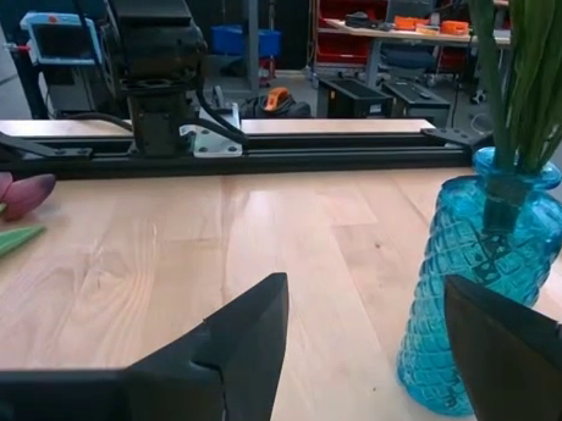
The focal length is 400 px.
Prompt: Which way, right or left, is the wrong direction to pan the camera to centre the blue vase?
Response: left

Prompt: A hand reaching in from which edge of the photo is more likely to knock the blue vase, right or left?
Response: right

